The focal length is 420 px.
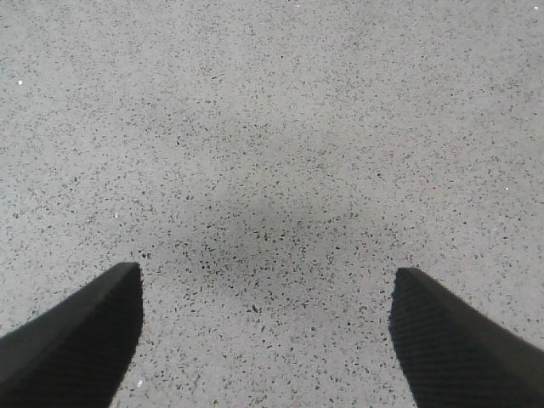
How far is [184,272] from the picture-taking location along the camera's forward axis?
289 mm

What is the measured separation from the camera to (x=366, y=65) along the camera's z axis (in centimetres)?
36.8

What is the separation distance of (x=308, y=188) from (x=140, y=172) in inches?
5.09

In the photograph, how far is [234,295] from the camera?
28.3 centimetres

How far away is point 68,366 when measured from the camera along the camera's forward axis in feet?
0.27

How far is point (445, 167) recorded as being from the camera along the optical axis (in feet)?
1.07

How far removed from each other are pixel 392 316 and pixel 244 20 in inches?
13.17

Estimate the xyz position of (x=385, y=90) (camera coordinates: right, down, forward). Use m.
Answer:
(0.099, -0.088, 0.357)

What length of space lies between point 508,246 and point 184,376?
238 millimetres

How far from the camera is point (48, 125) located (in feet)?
1.11

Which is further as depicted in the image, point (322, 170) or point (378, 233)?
point (322, 170)

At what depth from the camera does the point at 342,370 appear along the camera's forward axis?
26.4cm

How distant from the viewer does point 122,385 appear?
0.850 feet

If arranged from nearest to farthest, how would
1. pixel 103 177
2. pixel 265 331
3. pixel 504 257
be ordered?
pixel 265 331, pixel 504 257, pixel 103 177

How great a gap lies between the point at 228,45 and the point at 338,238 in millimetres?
201

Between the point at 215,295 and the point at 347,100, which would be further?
the point at 347,100

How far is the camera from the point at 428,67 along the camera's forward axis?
0.37 metres

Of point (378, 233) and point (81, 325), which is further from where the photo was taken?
point (378, 233)

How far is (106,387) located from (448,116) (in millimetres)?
329

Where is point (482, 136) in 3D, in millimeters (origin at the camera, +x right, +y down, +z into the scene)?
(172, -46, 339)

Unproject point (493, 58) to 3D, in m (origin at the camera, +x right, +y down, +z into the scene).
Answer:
(0.198, -0.120, 0.374)

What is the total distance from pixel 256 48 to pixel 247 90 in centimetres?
4.7

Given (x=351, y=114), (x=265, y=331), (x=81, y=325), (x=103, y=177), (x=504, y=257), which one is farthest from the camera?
(x=351, y=114)
